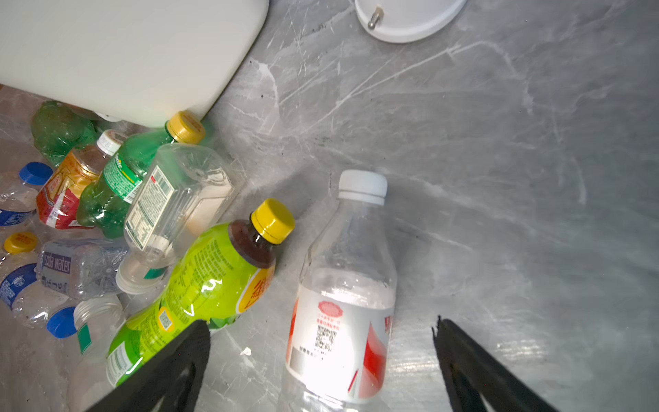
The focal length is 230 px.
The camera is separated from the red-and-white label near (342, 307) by 129 millimeters.
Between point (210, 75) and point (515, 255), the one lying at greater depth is point (210, 75).
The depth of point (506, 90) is 158 millimeters.
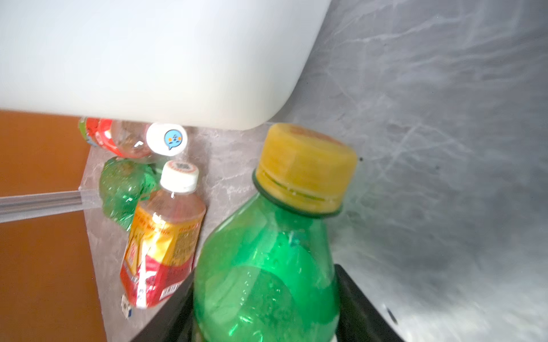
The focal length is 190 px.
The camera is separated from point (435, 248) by 94 millimeters.
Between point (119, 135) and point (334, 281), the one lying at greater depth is point (119, 135).
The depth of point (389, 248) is 105 millimeters.
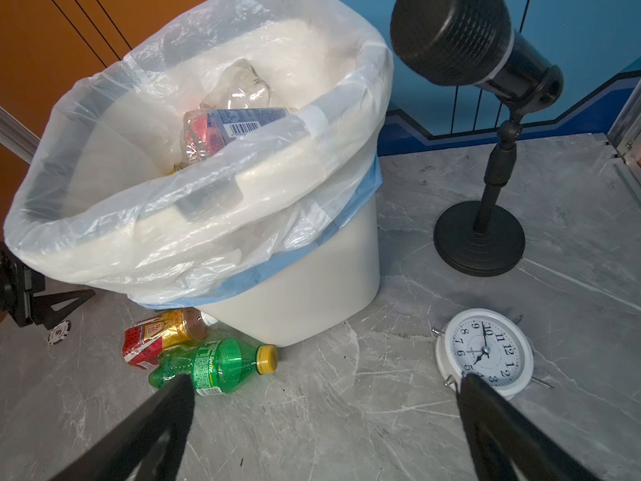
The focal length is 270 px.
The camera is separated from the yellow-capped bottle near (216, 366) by 330 millimeters.
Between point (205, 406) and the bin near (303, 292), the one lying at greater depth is point (205, 406).
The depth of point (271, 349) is 343 millimeters.
